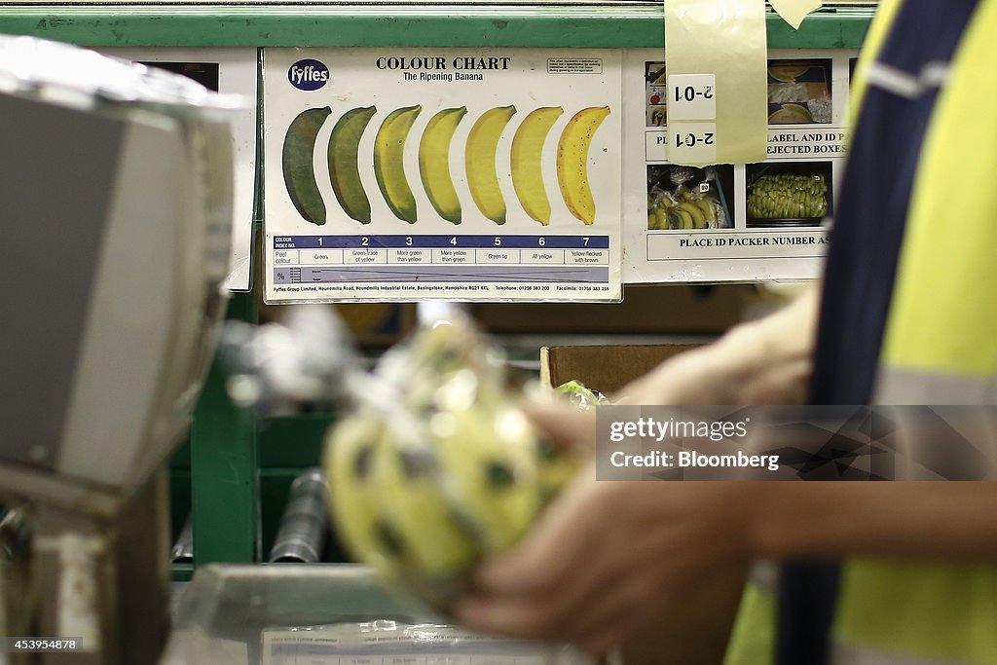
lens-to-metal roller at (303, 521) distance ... 6.5 feet
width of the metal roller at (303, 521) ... 0.2 feet
